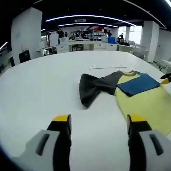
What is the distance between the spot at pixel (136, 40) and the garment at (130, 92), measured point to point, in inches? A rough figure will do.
220

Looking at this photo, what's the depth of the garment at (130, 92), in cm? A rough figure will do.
28

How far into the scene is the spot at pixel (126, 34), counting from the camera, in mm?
4246

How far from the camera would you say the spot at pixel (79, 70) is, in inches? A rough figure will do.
19

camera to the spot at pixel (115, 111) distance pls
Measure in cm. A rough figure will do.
23

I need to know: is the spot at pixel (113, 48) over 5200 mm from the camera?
No.

